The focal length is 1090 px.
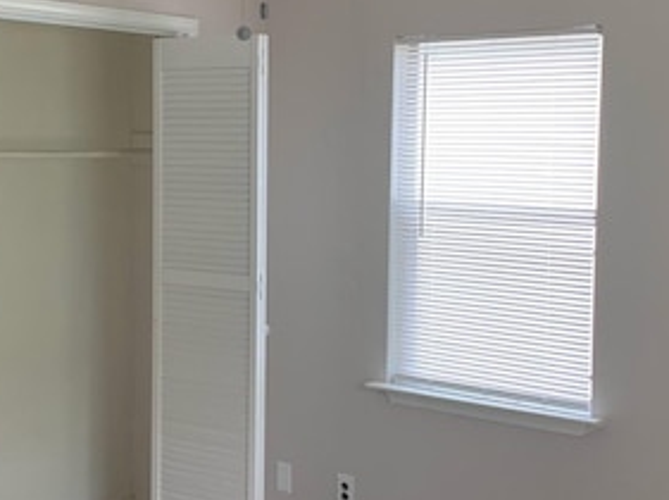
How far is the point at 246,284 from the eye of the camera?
3.88 m

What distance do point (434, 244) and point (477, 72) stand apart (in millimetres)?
648

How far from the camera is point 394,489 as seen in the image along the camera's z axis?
422 cm

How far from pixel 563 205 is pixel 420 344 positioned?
2.57 feet

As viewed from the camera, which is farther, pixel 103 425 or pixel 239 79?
pixel 103 425

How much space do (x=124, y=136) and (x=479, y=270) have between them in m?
1.80

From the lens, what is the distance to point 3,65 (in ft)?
14.3

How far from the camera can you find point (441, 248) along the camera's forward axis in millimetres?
4062

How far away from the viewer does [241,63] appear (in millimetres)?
3780

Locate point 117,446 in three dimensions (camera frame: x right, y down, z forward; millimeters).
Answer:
(-995, 899, 4987)

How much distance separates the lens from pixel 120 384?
16.4ft

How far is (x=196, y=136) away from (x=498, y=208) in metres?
1.12

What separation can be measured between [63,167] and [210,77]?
107 centimetres

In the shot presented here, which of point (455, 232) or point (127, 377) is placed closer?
point (455, 232)

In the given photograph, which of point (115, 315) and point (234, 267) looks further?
point (115, 315)

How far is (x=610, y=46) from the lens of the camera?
362cm

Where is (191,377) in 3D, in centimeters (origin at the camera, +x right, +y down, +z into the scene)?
(-53, 47, 405)

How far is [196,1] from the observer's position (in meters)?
4.18

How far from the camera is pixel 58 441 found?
471 cm

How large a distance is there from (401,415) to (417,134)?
1062 mm

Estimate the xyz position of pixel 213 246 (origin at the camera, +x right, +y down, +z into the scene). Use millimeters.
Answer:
(-443, -14, 3946)
